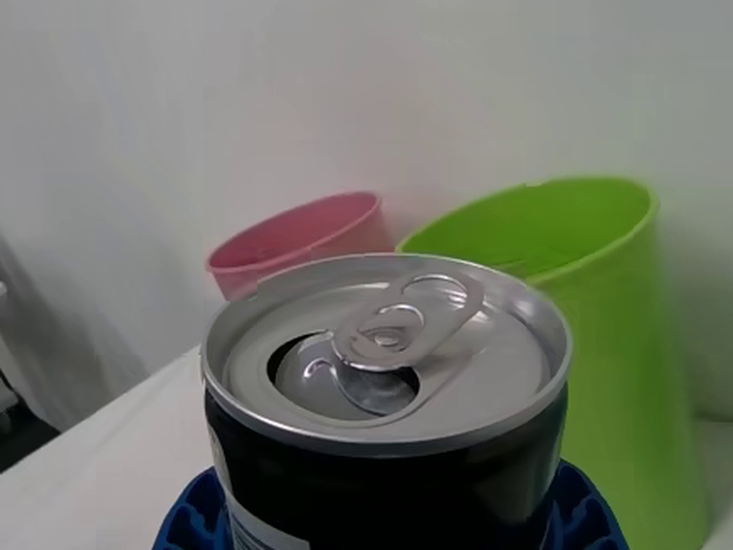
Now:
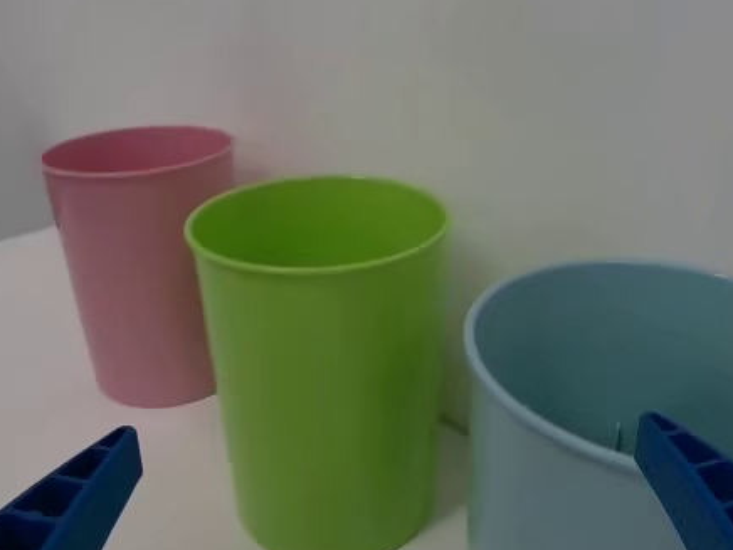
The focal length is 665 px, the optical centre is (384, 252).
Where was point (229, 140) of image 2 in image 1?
[374, 198]
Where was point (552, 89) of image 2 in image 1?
[710, 29]
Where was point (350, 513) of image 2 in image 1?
[640, 527]
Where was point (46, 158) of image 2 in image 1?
[212, 262]
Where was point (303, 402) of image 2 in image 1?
[565, 420]
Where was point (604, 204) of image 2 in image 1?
out of view
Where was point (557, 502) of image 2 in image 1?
out of view
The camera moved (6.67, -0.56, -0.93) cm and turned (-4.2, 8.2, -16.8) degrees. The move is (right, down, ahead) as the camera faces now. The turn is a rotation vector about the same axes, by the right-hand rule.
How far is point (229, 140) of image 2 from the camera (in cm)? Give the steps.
Match in image 1: (374, 198)
Lens distortion: small
Corrected for the turn = (374, 198) rotated by (4.2, -8.2, 16.8) degrees = (302, 134)
Parallax in x = 302 - 229 = 73 px
Pixels from centre = 302 - 384 = -82 px
Depth = (focal length * move right - pixels from centre * move ahead) / parallax = (665 * 6.67 - (-82) * (-0.93)) / 73 = (4435.55 - 76.26) / 73 = 4359.29 / 73 = 59.7 cm
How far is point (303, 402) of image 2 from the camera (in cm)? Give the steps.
Match in image 1: (565, 420)
Lens distortion: small
Corrected for the turn = (565, 420) rotated by (4.2, -8.2, 16.8) degrees = (418, 396)
Parallax in x = 418 - 303 = 115 px
Pixels from centre = 418 - 384 = 34 px
Depth = (focal length * move right - pixels from centre * move ahead) / parallax = (665 * 6.67 - 34 * (-0.93)) / 115 = (4435.55 - (-31.62)) / 115 = 4467.17 / 115 = 38.8 cm
